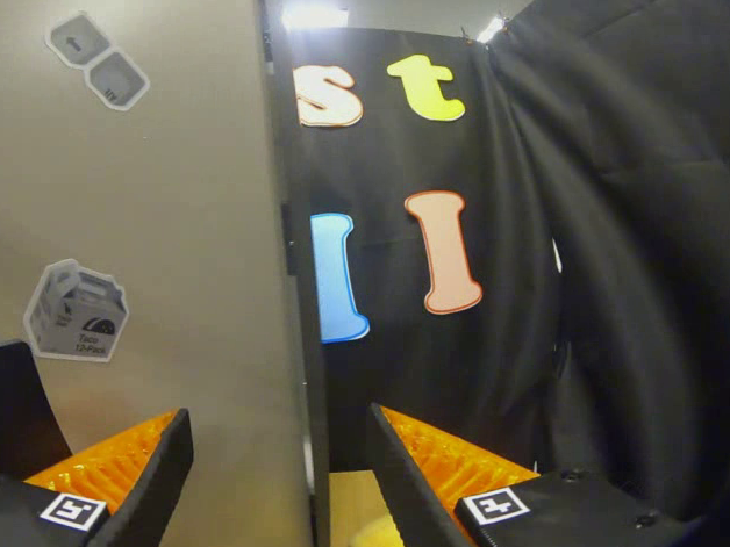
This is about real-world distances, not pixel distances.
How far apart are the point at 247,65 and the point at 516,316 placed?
0.868 metres

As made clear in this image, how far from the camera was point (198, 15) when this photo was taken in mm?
186

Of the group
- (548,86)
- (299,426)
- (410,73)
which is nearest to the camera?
(299,426)

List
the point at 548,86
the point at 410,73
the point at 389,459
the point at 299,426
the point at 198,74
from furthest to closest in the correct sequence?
1. the point at 410,73
2. the point at 548,86
3. the point at 299,426
4. the point at 198,74
5. the point at 389,459

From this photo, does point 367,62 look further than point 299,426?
Yes

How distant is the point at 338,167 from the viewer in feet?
2.600

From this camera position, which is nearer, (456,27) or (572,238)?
(572,238)

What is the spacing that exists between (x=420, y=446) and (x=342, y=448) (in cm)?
77.0

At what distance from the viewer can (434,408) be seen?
0.837 m

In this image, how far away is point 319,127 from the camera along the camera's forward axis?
794mm

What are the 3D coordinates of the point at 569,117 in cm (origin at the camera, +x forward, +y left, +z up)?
(73.3, -52.3, 40.2)

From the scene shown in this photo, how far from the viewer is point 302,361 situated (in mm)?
266

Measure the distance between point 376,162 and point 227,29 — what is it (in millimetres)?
635

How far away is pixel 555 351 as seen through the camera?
89.2cm

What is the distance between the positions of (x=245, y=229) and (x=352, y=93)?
2.541 feet

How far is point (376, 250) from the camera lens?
79.0 centimetres

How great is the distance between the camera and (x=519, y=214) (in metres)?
0.902

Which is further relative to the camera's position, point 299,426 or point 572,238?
point 572,238

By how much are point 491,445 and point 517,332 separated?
35.7cm

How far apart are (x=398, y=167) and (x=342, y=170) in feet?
0.442

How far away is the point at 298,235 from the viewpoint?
24.8 centimetres

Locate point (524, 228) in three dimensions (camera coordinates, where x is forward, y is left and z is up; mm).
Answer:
(898, -420, 124)

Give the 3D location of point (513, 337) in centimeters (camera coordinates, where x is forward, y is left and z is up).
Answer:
(88.5, -38.3, -18.2)
